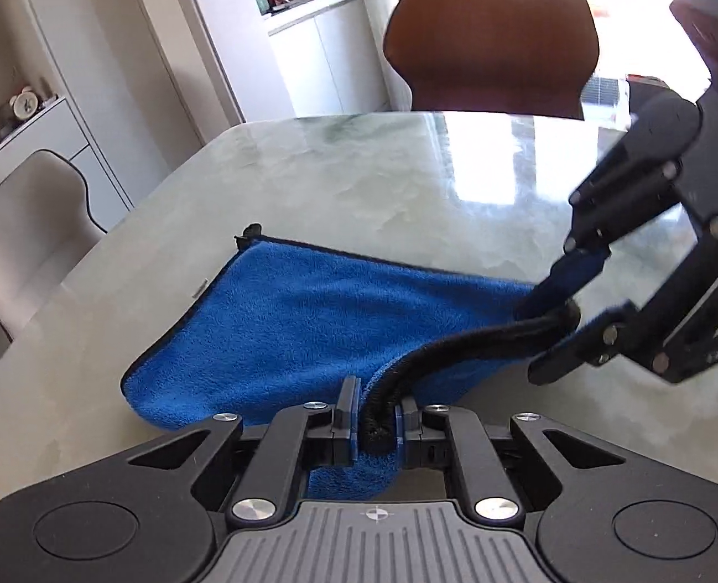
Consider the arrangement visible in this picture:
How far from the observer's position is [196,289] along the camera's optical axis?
30.7 cm

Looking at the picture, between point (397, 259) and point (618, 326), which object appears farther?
point (397, 259)

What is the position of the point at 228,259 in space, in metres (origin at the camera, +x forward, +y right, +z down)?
(0.322, -0.105, -0.026)

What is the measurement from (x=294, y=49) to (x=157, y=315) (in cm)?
158.1

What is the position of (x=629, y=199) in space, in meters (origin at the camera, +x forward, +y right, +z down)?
(0.145, 0.113, -0.039)

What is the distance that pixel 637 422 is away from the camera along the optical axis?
14.5cm

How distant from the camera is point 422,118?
409 mm

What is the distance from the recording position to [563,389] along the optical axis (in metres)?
0.169

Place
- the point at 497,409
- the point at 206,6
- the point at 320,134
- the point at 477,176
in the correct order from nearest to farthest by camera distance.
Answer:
the point at 497,409 → the point at 477,176 → the point at 320,134 → the point at 206,6

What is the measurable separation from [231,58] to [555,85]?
94.9 centimetres

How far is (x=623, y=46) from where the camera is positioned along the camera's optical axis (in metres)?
1.573

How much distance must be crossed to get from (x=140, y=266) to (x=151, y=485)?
0.356m

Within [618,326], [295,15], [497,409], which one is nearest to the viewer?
[618,326]

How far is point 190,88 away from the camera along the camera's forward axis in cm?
119.7

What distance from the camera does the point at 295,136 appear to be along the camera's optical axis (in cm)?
47.3

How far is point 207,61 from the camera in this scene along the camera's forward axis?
108.3 cm

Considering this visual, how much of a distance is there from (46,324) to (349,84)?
186.1cm

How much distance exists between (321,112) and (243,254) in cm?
164.6

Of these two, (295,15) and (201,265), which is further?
(295,15)

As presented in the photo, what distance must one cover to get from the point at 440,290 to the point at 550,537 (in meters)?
0.179

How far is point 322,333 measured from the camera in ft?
0.778

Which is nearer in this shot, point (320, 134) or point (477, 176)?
point (477, 176)

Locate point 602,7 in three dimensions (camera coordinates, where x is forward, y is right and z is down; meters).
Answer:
(1.481, 1.230, -1.469)
